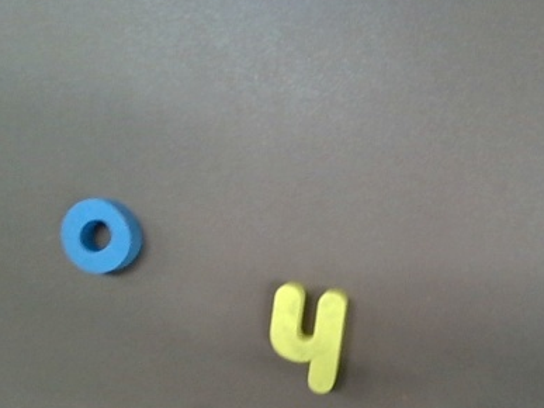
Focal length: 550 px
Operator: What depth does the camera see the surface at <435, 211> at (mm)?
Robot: ~170 millimetres
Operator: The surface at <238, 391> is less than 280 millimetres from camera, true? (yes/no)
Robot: yes
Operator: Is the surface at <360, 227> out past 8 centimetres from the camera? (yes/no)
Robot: yes
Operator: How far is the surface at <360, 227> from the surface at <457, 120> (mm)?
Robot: ~45 millimetres
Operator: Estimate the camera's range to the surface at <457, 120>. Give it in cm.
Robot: ~16.8 centimetres
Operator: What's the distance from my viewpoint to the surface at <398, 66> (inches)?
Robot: ~6.8 inches
